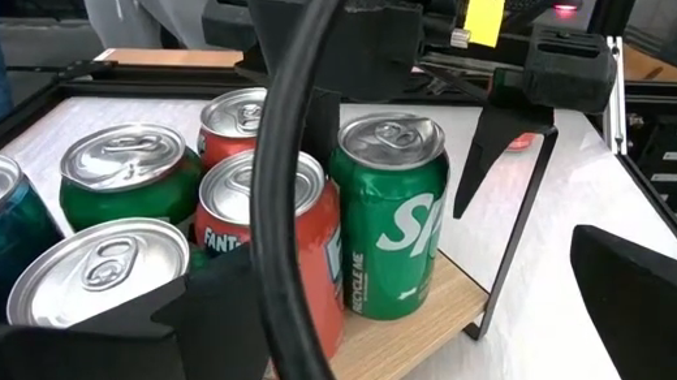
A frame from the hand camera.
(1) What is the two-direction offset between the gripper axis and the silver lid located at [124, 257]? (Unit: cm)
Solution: left 10.6 cm and down 2.6 cm
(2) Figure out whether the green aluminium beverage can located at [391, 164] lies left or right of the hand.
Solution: left
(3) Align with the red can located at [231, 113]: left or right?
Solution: left
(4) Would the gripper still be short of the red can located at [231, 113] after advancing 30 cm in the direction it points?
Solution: no
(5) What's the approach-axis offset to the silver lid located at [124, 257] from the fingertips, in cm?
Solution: 3.3 cm
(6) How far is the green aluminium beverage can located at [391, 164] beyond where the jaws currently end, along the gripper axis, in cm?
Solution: 9.1 cm
